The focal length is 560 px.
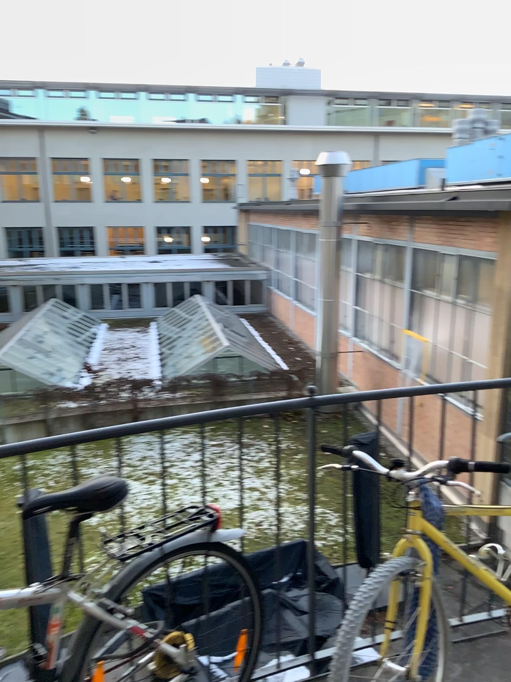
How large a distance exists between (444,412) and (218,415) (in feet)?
2.74

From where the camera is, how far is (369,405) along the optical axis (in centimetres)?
193

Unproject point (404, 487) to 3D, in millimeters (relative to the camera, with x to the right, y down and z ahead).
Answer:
(477, 489, 1791)

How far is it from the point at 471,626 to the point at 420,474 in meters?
0.92

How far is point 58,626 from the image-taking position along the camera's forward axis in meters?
1.43

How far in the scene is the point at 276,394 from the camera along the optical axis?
1.82 m

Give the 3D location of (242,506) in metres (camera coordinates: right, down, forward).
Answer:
(-0.04, 0.56, 1.82)

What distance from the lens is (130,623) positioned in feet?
5.05

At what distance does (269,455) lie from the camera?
1839mm

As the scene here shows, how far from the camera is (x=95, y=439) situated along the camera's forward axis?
1.60m

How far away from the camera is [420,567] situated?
179 cm

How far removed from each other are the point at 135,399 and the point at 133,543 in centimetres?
41

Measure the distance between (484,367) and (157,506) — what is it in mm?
1226

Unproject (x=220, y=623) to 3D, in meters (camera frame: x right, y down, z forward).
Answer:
(-0.10, 0.91, 1.76)

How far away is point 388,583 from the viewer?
5.71 ft

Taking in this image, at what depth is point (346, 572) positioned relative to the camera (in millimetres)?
1982

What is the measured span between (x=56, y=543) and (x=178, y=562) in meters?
0.41

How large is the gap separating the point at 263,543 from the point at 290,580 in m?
0.18
